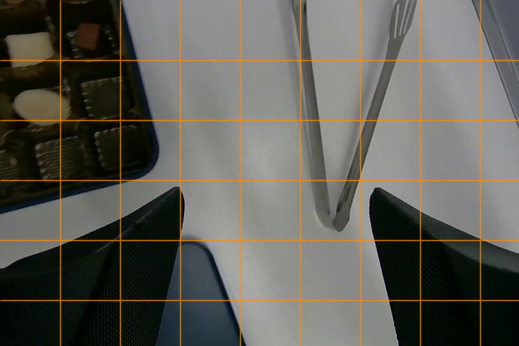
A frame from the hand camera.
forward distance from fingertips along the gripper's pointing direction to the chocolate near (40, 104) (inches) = 4
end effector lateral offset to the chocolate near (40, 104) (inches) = 7 left
